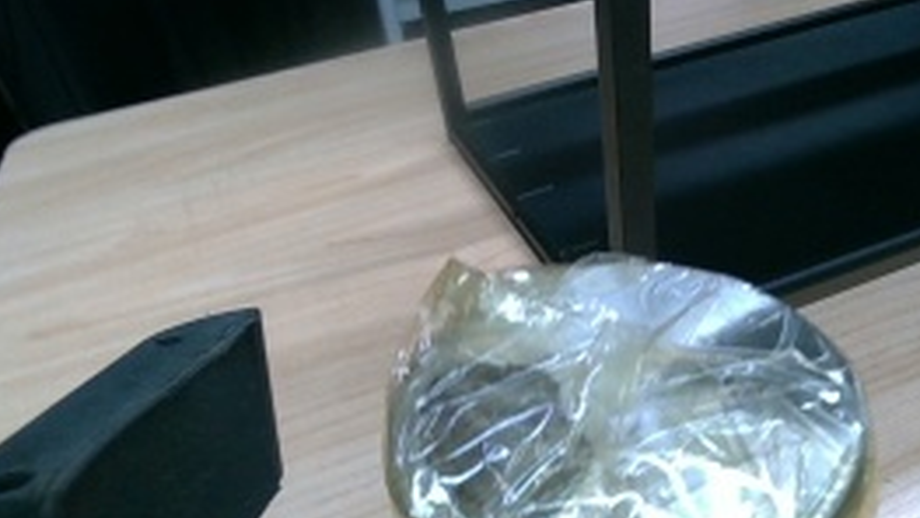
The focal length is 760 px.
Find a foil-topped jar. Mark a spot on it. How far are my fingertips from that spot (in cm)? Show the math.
Where the fingertips would meet: pixel (627, 339), depth ~ 11.2 cm
Foil-topped jar: pixel (631, 470), depth ~ 7.0 cm
Forward = object depth - fingertip depth = 7.0 - 11.2 = -4.2 cm
Right of the fingertips ~ -0.4 cm
Down from the fingertips ~ 1.0 cm
Straight-line distance = sqrt(forward**2 + right**2 + down**2) = sqrt((-4.2)**2 + (-0.4)**2 + 1.0**2) = 4.3 cm
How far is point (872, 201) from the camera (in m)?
0.26
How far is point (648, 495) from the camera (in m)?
0.07
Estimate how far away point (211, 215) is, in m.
0.32
